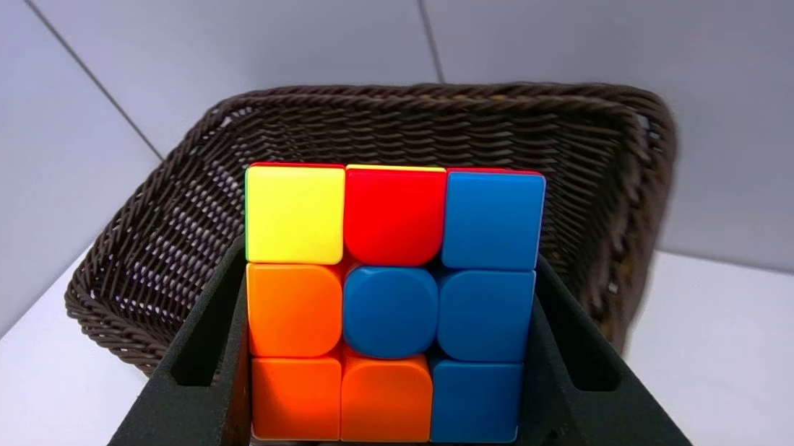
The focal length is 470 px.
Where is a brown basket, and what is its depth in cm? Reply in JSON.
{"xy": [418, 108], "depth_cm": 25.8}
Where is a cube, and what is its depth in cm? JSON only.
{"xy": [389, 303], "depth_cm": 9.6}
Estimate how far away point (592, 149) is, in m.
0.212
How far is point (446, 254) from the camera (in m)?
0.094
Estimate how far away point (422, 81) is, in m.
0.269
